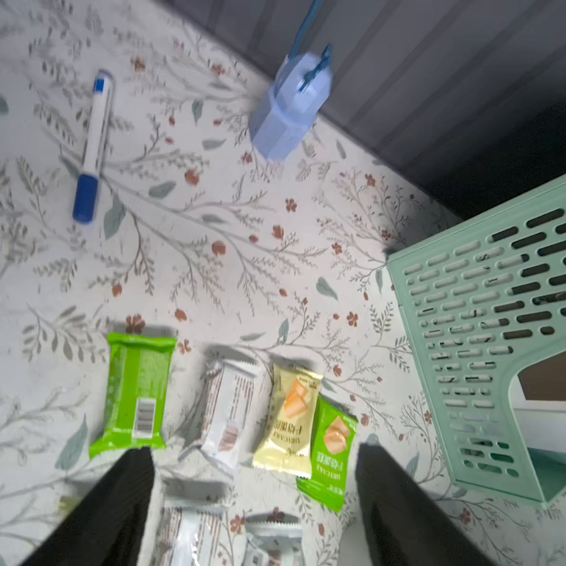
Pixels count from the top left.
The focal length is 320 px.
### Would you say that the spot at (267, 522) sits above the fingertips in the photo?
no

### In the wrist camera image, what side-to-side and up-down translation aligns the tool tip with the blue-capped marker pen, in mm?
left 136 millimetres and up 62 millimetres

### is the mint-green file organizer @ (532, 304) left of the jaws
no

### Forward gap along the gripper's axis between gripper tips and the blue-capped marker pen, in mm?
237 millimetres

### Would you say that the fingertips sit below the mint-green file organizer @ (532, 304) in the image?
yes

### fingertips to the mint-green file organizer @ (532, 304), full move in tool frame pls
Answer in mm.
right 249 millimetres, down 54 millimetres and forward 179 millimetres

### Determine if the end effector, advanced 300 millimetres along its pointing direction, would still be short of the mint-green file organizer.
no

